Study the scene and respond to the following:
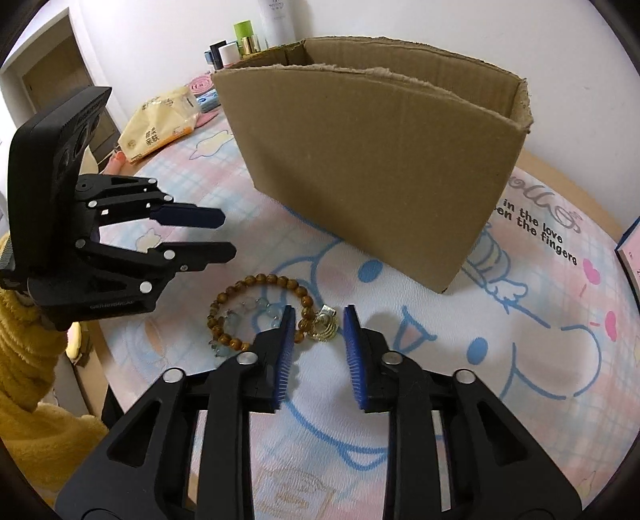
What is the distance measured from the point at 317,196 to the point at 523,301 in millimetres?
167

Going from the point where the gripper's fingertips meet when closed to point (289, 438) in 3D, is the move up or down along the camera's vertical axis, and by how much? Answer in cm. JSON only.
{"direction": "down", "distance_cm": 6.6}

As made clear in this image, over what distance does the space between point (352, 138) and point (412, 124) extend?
2.9 centimetres

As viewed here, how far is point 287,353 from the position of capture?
0.09 m

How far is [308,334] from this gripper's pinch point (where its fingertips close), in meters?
0.02

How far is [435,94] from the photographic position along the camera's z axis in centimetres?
5.6

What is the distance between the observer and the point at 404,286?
0.498 feet

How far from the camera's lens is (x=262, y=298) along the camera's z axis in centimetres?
16.0

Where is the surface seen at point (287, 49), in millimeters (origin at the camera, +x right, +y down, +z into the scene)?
(-26, -167, 147)

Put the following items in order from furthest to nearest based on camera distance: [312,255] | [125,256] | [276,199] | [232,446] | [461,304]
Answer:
1. [276,199]
2. [312,255]
3. [461,304]
4. [125,256]
5. [232,446]

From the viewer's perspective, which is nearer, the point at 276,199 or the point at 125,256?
the point at 125,256

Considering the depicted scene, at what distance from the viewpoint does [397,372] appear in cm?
7.2

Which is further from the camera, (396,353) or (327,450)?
(327,450)

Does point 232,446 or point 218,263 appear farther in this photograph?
point 218,263

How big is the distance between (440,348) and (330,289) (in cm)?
8.0

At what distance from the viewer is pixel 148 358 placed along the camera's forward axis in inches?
5.58

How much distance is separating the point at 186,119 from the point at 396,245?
13.63 inches

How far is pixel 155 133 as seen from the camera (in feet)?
0.91

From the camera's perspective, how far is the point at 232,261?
179 millimetres

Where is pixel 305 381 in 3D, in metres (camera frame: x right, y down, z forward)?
(-0.007, 0.073, 0.129)

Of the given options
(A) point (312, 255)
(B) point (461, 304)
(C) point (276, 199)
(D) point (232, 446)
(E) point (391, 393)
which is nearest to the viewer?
(D) point (232, 446)

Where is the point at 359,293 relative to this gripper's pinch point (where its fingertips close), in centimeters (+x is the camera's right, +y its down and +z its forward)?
(2.5, -1.2, 2.5)

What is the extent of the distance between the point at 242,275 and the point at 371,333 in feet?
0.36

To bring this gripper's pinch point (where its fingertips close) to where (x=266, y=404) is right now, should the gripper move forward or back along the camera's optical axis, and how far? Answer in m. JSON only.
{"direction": "back", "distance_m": 0.063}

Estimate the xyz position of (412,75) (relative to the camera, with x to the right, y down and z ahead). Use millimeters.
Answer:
(64, -122, 125)

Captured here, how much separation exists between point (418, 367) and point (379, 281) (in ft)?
0.28

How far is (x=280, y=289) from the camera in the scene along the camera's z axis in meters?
0.16
